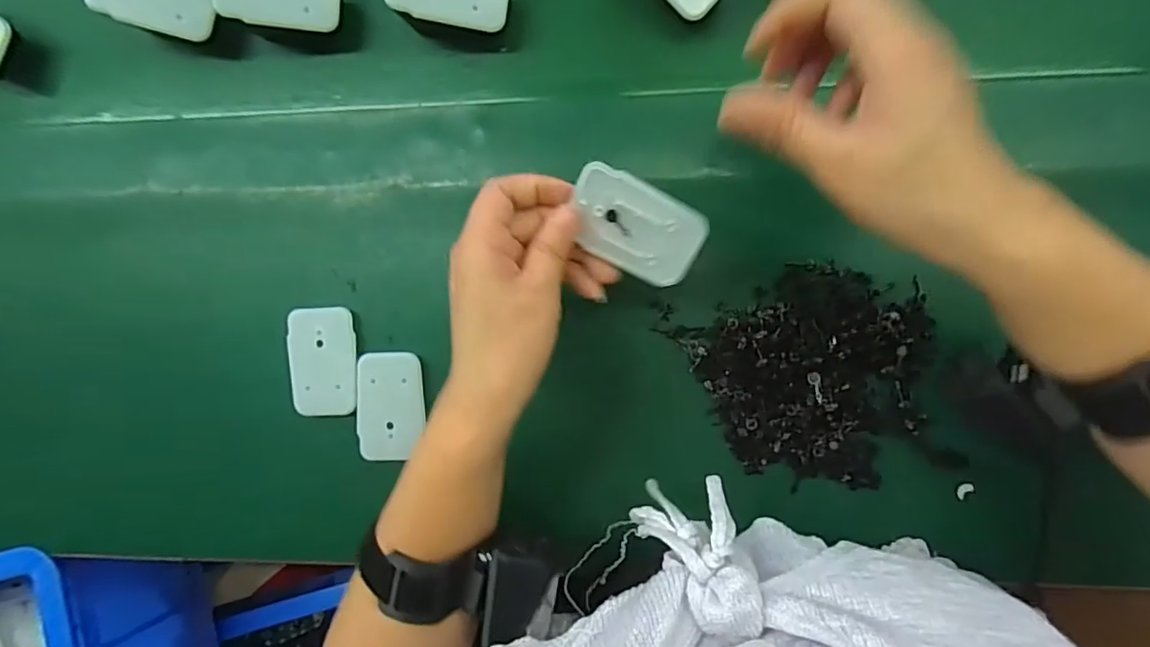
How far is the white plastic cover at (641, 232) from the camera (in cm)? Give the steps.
Opposite edges: (574, 191), (697, 255)
Real size ~ 7.2 cm
Size in pixels = sqrt((697 - 574)**2 + (255 - 191)**2) = 139 px
Focal length ~ 560 px
Distance from the camera = focal length * real size / size in pixels = 560 * 7.2 / 139 = 29.0 cm
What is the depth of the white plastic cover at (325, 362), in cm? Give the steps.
Opposite edges: (320, 307), (324, 417)
Real size ~ 7.1 cm
Size in pixels = sqrt((324 - 320)**2 + (417 - 307)**2) = 110 px
Distance from the camera = focal length * real size / size in pixels = 560 * 7.1 / 110 = 36.1 cm
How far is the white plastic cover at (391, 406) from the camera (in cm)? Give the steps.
Opposite edges: (391, 352), (391, 462)
Real size ~ 7.0 cm
Size in pixels = 462 - 352 = 110 px
Distance from the camera = focal length * real size / size in pixels = 560 * 7.0 / 110 = 35.6 cm
